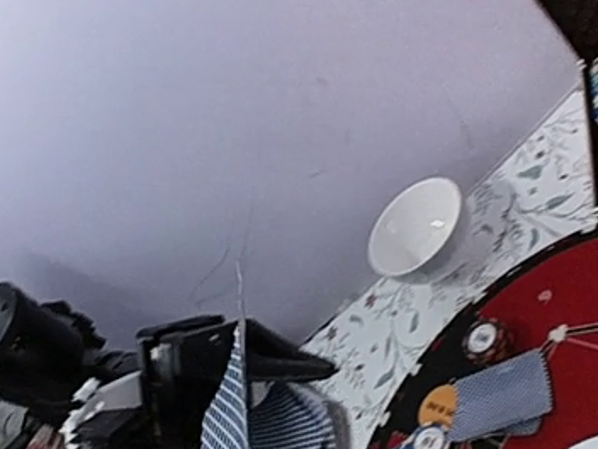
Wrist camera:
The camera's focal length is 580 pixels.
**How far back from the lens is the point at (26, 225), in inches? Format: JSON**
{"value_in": 25.5}

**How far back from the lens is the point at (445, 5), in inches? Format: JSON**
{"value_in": 23.8}

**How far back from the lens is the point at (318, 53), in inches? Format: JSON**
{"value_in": 24.0}

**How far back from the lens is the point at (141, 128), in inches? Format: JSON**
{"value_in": 24.2}

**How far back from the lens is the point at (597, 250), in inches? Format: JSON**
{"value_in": 18.6}

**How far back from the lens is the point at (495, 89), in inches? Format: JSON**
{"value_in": 26.1}

